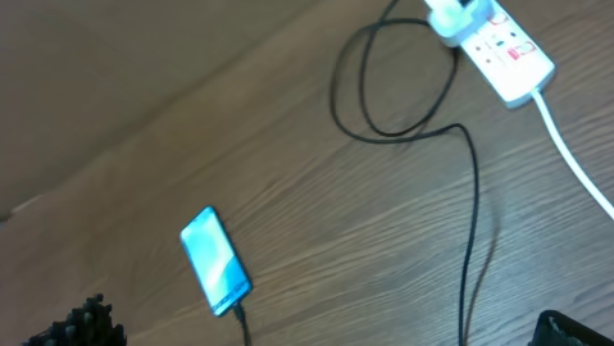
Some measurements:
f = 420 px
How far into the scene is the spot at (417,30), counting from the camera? 56.3 centimetres
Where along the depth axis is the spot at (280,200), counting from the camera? 60.5 centimetres
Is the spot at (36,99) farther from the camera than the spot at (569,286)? yes
